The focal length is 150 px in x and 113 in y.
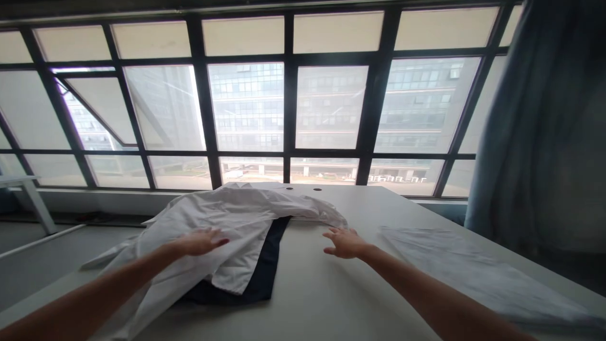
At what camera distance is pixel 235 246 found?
0.412m

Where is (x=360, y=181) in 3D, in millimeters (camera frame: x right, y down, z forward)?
(620, 168, 1776)

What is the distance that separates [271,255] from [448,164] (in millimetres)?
2398

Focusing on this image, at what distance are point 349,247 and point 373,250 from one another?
0.164ft

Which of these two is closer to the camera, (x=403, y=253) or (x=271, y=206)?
(x=403, y=253)

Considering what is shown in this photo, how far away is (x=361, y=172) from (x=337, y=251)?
1460 mm

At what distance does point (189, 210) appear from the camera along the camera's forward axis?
54.7 centimetres

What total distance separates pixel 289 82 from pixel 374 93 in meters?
0.799

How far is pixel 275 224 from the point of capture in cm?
56.9

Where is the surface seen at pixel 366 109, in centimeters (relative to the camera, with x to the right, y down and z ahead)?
(60.0, -78.1, 156.4)

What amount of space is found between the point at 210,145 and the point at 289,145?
872 millimetres

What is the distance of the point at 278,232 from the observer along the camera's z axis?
1.735ft

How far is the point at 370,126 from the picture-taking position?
1595 mm

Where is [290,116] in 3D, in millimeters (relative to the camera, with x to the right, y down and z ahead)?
(-130, -684, 1473)

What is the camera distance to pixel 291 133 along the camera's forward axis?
4.858 ft

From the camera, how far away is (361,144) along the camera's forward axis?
1.664 meters

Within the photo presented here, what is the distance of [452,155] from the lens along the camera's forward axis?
190.9 cm

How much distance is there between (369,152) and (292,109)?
0.981 metres

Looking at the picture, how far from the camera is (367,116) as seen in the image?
5.180 ft

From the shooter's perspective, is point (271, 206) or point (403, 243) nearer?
point (403, 243)
